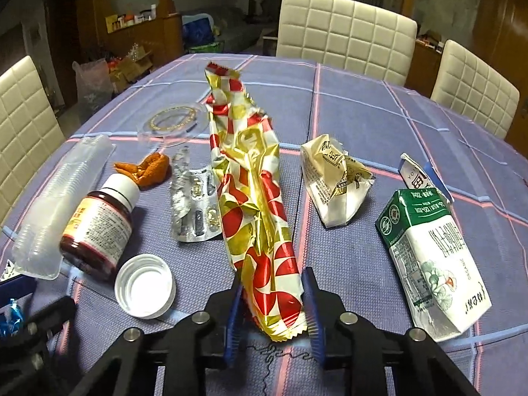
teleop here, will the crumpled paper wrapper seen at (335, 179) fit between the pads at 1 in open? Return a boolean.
false
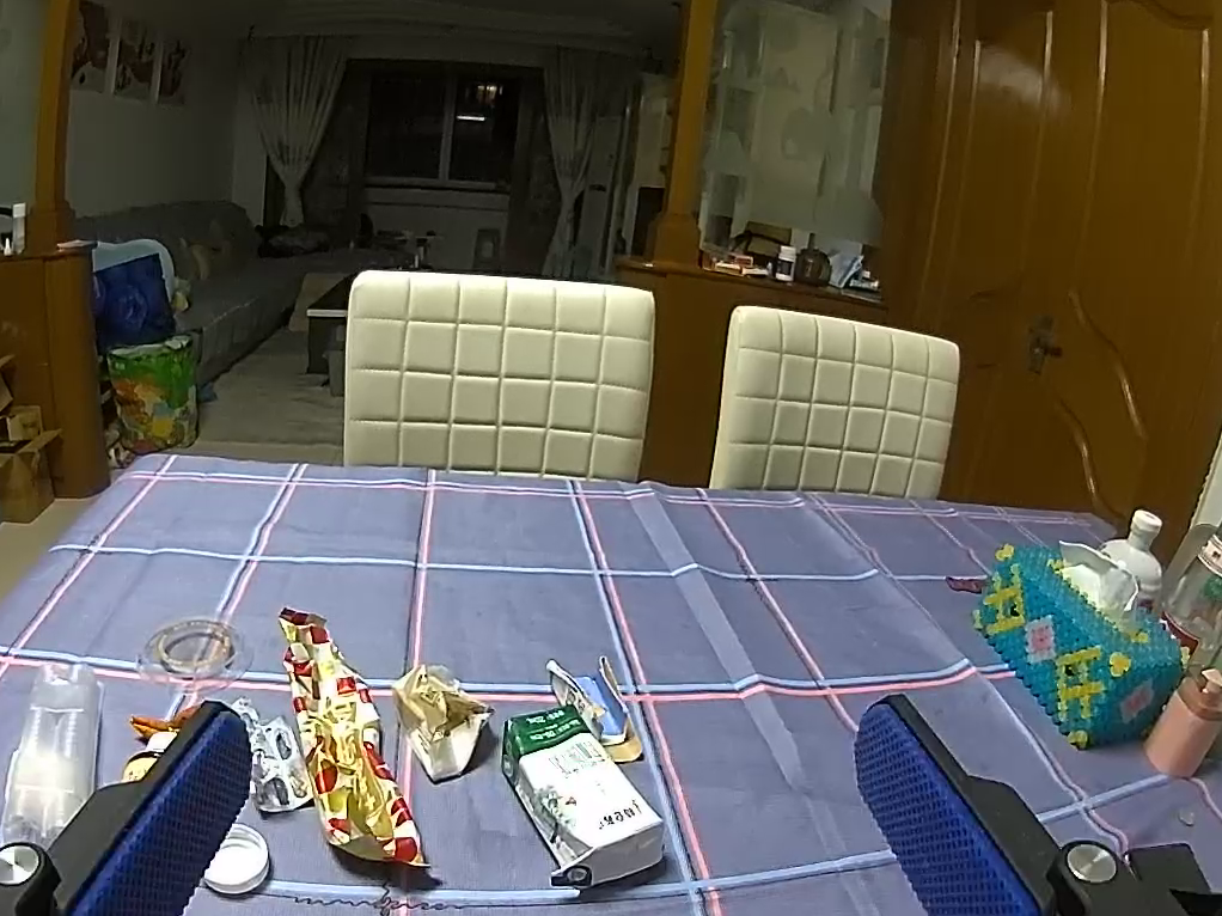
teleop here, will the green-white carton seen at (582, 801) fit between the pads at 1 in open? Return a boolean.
false
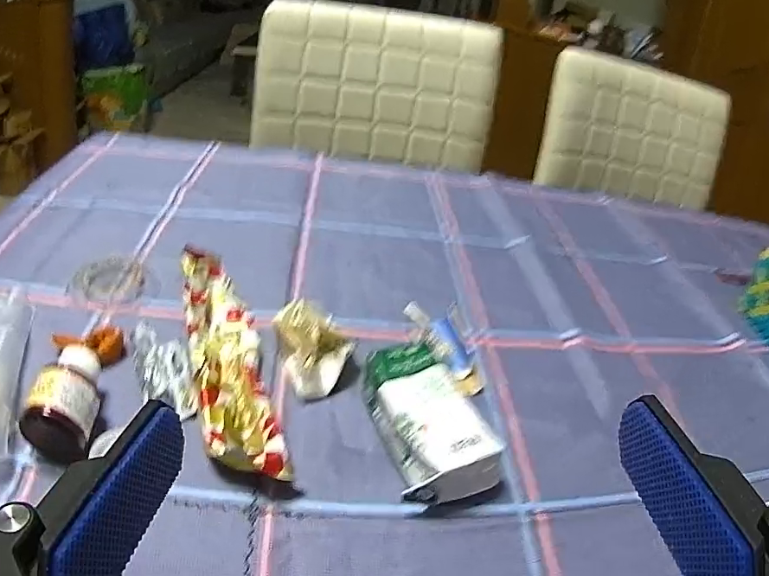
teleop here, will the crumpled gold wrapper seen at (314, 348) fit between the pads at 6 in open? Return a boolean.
true
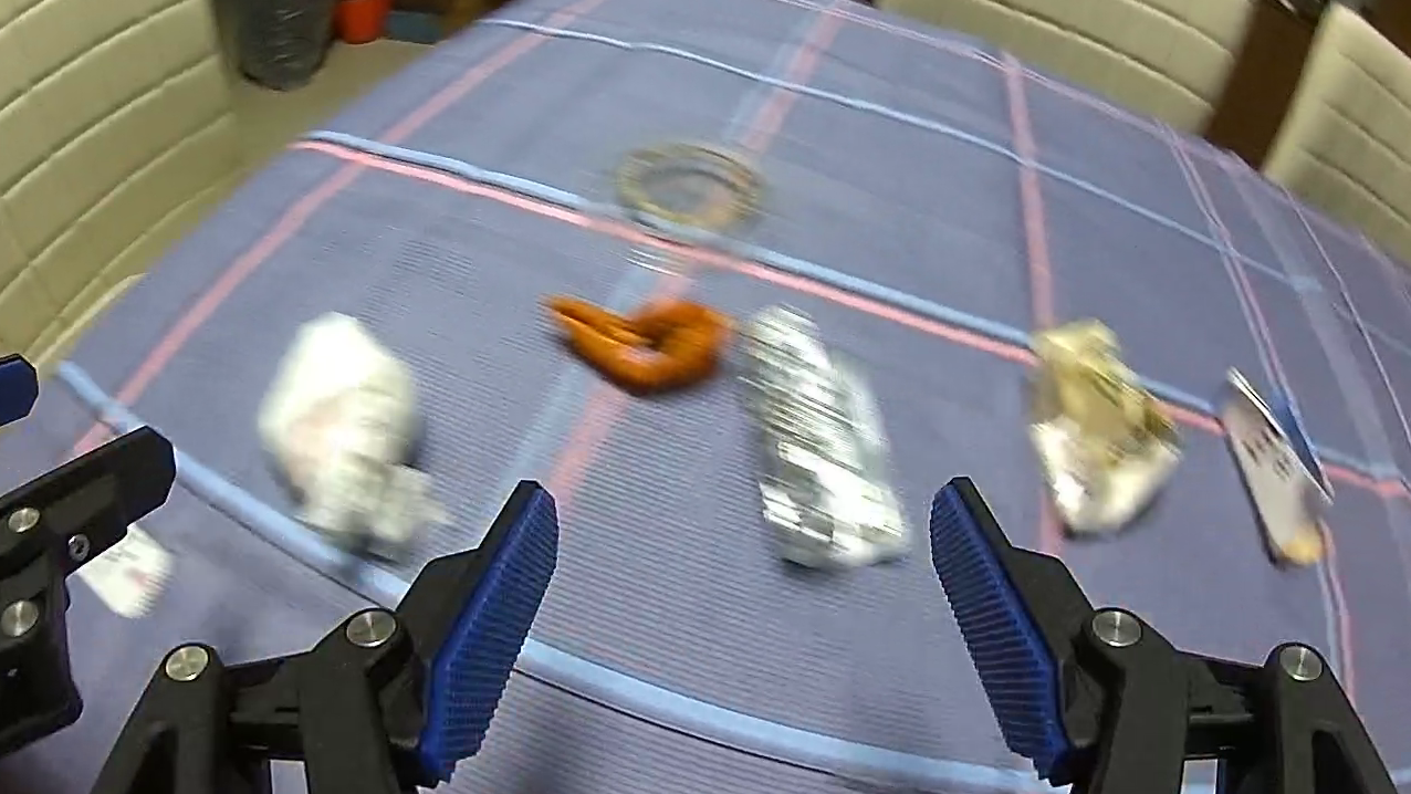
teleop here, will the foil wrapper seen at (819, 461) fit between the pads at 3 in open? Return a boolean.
true
